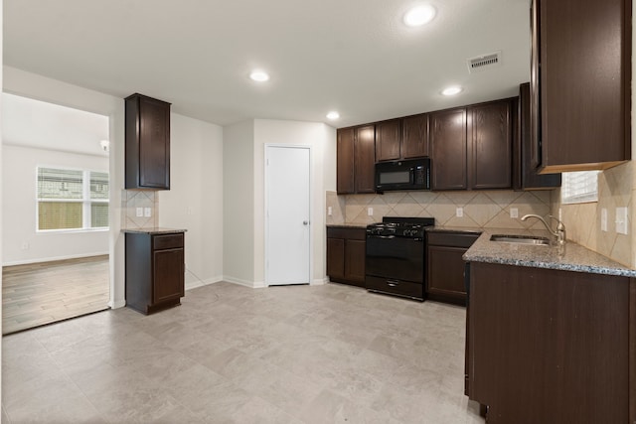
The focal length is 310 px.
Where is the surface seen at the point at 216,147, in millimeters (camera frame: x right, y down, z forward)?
(-1508, -956, 4625)

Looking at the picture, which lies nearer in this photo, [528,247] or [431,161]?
[528,247]

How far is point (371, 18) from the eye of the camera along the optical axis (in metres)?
2.12

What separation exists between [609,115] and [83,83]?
419cm

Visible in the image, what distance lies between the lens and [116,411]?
1.82 meters

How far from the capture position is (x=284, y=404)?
1877 millimetres

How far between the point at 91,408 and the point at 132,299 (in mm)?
1780

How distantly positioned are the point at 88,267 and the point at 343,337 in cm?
525

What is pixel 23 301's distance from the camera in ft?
12.0

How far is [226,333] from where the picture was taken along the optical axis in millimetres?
2814

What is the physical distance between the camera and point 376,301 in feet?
12.3

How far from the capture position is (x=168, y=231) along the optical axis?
11.0ft

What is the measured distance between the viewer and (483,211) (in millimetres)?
3898

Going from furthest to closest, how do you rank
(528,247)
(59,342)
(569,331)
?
(59,342) → (528,247) → (569,331)

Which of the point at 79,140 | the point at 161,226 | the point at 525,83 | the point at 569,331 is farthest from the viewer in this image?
the point at 79,140

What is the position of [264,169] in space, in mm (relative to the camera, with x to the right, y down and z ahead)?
(-733, -589, 4309)

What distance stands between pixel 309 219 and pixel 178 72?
2.40 meters

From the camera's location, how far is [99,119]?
443 centimetres

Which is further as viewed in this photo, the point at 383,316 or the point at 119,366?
the point at 383,316

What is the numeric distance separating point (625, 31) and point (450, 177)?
242 centimetres

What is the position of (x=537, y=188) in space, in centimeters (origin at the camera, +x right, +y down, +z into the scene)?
(223, -24, 318)

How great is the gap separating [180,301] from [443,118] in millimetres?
3863

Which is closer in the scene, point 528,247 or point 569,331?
point 569,331
